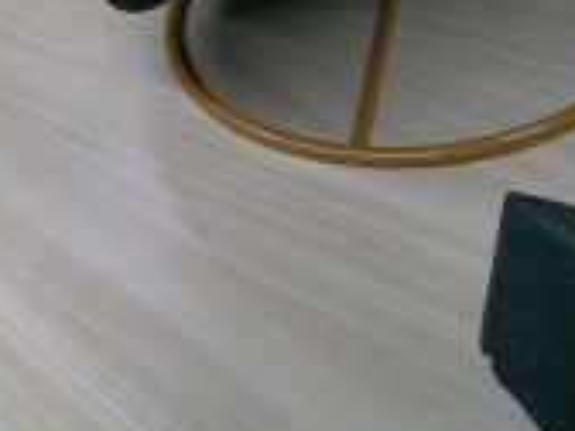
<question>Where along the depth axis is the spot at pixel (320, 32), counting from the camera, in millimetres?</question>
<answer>approx. 262 millimetres</answer>
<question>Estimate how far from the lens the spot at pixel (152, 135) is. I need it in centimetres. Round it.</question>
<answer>approx. 24 centimetres</answer>
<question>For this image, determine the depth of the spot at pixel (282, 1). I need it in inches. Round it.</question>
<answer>approx. 11 inches</answer>
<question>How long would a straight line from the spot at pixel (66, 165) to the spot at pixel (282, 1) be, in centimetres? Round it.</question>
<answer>approx. 10 centimetres</answer>
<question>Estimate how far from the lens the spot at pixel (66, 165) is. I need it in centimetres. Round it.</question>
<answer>approx. 23 centimetres</answer>
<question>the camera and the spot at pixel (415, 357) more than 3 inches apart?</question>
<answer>yes</answer>
